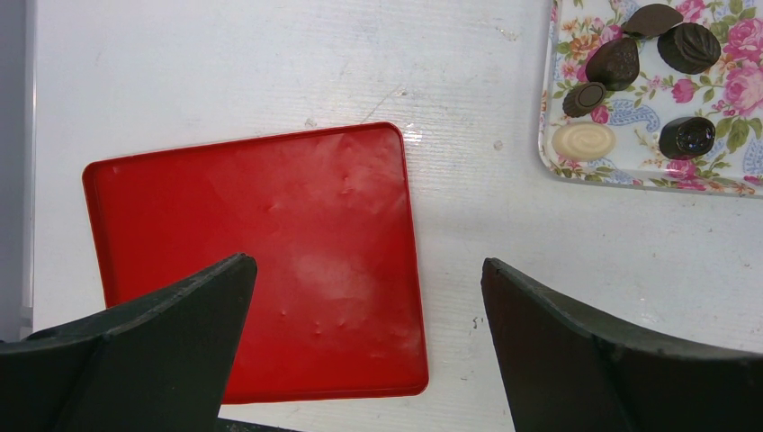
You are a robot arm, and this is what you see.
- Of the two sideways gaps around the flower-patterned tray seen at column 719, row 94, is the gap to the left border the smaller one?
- No
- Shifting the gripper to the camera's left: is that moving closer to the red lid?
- Yes
